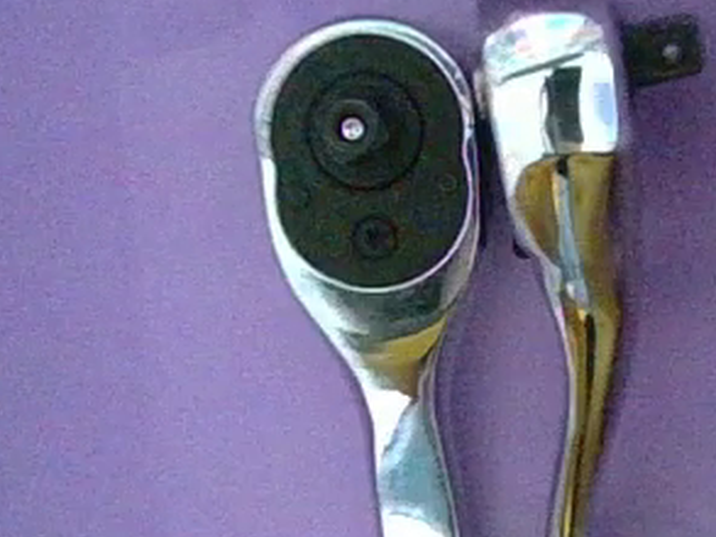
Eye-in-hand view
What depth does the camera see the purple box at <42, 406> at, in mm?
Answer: ~155 mm
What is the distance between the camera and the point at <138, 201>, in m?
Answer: ~0.144 m
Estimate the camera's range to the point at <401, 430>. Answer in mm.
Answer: ~122 mm
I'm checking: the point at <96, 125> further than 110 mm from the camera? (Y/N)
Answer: Y
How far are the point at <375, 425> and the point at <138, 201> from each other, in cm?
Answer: ~4.9 cm
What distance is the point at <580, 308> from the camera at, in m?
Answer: ~0.106 m
